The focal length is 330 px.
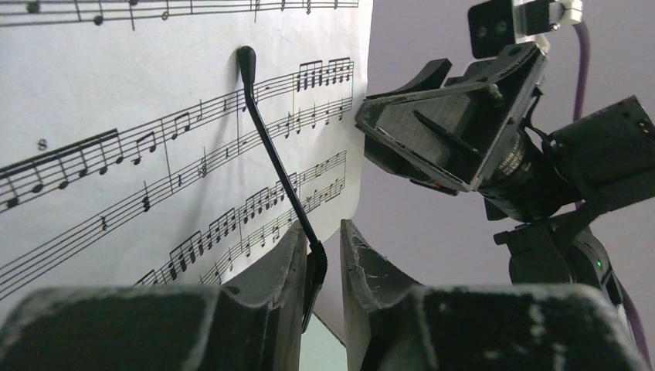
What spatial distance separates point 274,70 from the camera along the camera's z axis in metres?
0.124

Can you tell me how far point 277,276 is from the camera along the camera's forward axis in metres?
0.083

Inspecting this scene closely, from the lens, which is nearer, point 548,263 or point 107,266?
point 107,266

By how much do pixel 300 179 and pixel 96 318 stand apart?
13.7 cm

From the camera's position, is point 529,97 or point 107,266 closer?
point 107,266

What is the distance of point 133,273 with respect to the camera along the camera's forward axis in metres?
0.093

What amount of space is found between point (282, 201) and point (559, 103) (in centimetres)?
47.1

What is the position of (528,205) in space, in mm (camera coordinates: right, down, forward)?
(154, 14, 255)

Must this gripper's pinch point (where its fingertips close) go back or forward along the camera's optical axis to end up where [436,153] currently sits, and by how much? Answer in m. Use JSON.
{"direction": "forward", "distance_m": 0.040}

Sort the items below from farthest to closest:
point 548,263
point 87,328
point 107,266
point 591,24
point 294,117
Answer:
point 591,24, point 548,263, point 294,117, point 107,266, point 87,328

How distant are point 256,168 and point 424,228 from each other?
51.3cm

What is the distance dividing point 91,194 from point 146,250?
0.028 meters

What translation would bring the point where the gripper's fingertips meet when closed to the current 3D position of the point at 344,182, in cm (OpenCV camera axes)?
(1.1, -2.0, 5.8)

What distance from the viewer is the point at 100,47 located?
65mm

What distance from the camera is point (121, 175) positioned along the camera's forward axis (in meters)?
0.078

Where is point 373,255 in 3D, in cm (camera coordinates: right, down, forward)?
(1.3, 2.0, 9.9)

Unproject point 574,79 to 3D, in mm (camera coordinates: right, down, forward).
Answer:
(328, -144, 440)

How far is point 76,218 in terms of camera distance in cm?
7.1

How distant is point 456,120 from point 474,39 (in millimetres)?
114

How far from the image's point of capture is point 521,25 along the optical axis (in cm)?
23.7

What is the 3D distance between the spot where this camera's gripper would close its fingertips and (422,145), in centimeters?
7.7

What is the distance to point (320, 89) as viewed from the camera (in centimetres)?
15.6

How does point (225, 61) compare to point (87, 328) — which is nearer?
point (87, 328)

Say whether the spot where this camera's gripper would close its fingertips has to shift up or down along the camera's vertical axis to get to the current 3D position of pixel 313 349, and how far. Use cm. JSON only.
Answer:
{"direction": "down", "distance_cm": 32.0}

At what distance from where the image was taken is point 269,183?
0.476 feet

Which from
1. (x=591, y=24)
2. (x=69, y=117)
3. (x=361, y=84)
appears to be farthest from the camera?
(x=591, y=24)
